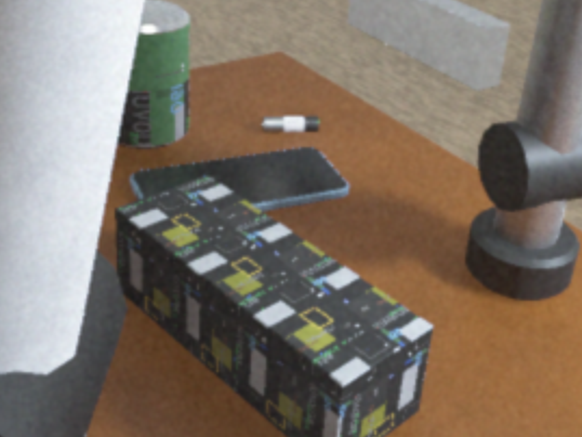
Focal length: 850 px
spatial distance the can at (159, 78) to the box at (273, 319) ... 31 centimetres
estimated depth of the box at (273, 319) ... 46 centimetres
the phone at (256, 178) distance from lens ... 69 centimetres
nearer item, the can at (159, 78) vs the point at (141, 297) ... The point at (141, 297)
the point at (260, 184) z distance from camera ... 68 centimetres
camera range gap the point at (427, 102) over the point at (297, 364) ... 202 centimetres
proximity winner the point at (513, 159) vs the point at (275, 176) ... The point at (513, 159)
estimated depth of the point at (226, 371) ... 51 centimetres
